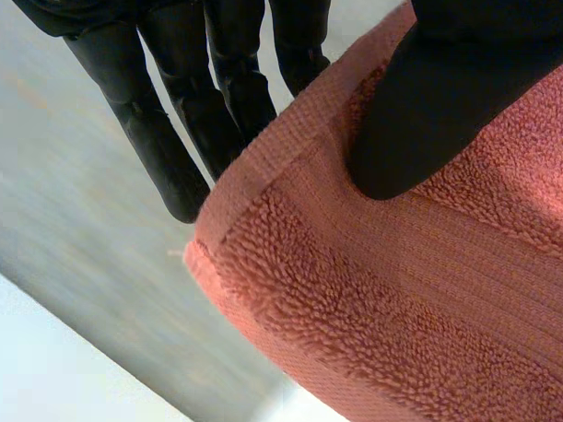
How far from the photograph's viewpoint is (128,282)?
1.779 ft

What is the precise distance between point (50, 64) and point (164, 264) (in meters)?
0.336

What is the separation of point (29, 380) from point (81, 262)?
172mm

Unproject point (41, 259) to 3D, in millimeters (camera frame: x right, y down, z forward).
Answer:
(-352, 71, 529)

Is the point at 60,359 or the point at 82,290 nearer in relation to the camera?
the point at 60,359

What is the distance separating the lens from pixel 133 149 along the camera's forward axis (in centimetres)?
54.0

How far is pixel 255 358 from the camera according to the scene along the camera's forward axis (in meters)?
0.562

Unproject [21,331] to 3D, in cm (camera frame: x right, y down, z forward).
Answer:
(-33.3, 15.4, 46.0)

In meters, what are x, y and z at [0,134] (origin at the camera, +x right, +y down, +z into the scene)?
(-0.406, -0.111, 0.521)

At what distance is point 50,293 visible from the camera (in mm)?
531

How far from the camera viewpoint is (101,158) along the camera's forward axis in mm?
536

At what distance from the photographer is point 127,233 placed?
0.541 m

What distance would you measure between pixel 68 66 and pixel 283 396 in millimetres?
597

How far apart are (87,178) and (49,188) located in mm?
57

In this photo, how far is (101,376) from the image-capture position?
483 mm

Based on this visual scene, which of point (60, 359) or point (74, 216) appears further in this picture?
point (74, 216)

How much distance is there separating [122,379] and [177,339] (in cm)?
8.9

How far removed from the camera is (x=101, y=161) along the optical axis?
21.12 inches

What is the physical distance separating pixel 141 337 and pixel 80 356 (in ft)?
0.274

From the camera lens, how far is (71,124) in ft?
1.742
